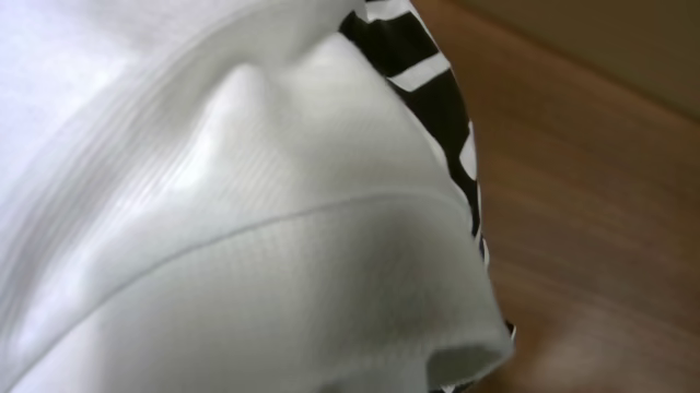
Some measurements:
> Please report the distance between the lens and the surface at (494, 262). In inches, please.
11.9
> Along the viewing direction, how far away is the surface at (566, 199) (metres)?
0.332
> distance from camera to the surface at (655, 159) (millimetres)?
369
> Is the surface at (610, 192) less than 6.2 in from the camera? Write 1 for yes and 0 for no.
0
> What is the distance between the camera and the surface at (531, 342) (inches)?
11.6
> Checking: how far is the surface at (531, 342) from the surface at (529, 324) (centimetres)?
1.4
